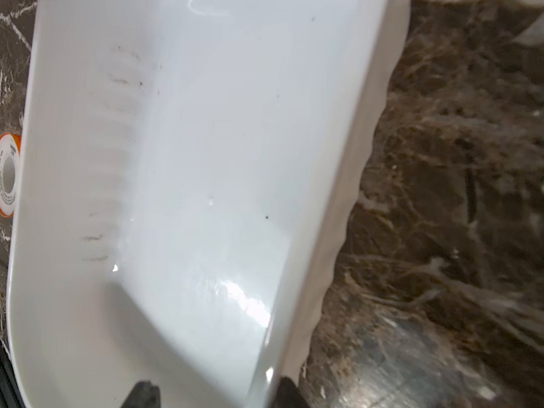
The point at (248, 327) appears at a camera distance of fifteen centimetres.
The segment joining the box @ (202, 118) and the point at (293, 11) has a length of six centimetres.
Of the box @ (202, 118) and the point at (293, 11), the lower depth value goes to the point at (293, 11).
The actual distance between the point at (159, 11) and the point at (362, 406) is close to twenty centimetres.
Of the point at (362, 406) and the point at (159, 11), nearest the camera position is the point at (362, 406).
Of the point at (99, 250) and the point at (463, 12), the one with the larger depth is the point at (99, 250).
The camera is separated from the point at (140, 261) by nineteen centimetres.
